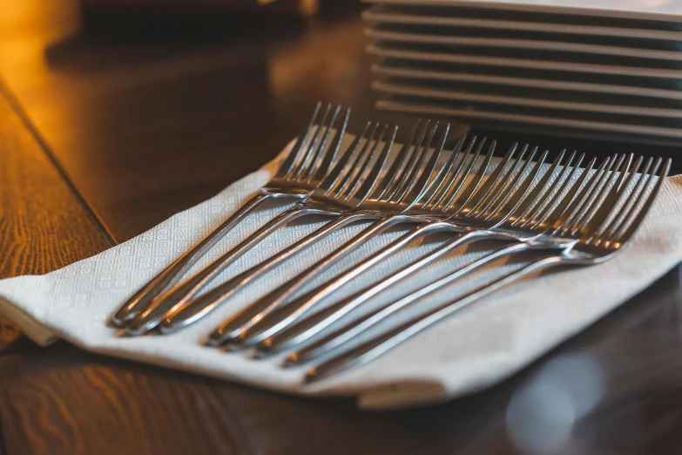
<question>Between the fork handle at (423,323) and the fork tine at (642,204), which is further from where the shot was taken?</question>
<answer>the fork tine</answer>
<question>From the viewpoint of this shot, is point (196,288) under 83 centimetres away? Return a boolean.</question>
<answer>true</answer>
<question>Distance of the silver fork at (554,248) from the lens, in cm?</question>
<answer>roughly 42.3 centimetres</answer>
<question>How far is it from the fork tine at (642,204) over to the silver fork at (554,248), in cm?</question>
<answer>roughly 6.3 centimetres</answer>
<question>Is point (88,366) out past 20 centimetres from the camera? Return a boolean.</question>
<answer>true</answer>
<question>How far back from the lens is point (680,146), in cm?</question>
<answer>roughly 54.6 centimetres</answer>
